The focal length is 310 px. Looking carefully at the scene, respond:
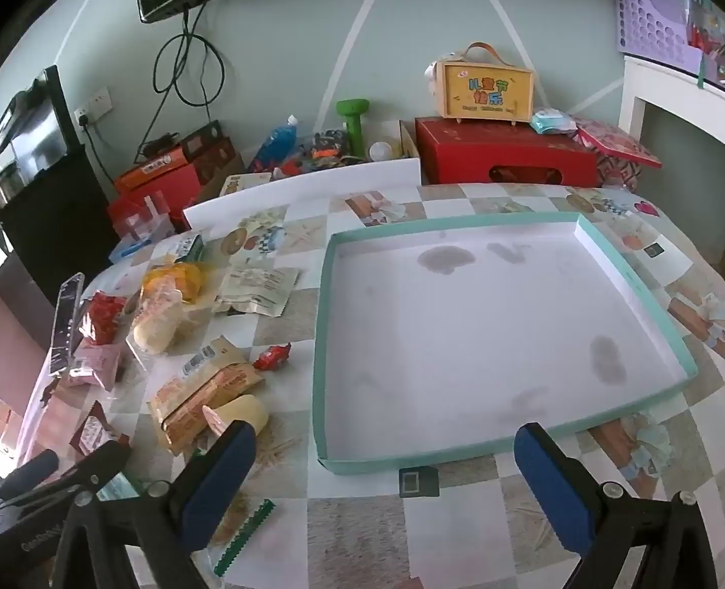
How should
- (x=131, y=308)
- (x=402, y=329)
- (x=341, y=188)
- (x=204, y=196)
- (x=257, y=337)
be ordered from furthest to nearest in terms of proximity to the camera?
1. (x=204, y=196)
2. (x=341, y=188)
3. (x=131, y=308)
4. (x=257, y=337)
5. (x=402, y=329)

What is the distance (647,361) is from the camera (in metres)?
0.176

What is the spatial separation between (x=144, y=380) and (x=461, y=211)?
0.415 m

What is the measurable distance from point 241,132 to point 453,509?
841 mm

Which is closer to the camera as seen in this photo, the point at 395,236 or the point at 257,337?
the point at 257,337

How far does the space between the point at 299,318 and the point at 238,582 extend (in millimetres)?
229

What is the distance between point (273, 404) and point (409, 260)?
19.0 centimetres

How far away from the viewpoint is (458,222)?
1.031 feet

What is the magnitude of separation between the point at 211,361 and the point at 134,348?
11.3 cm

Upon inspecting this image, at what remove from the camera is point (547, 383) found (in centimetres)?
19.0

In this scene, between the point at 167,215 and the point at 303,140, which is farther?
the point at 303,140

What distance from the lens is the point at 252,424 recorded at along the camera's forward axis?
0.623 feet

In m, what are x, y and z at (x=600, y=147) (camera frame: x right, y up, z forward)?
(0.452, 0.310, 0.428)

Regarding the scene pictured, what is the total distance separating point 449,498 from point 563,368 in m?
0.129

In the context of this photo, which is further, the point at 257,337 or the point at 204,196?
the point at 204,196

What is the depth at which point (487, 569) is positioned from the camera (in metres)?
0.114

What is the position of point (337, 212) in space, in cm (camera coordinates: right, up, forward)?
(-3.4, 10.8, 40.1)

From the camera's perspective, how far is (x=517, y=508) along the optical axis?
0.138m

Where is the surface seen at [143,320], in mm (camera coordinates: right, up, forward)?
(-212, -17, 246)

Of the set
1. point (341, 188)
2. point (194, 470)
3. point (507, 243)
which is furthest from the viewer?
point (341, 188)

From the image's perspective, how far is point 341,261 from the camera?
1.080ft

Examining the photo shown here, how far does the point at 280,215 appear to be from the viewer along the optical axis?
16.60 inches

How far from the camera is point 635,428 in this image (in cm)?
14.5
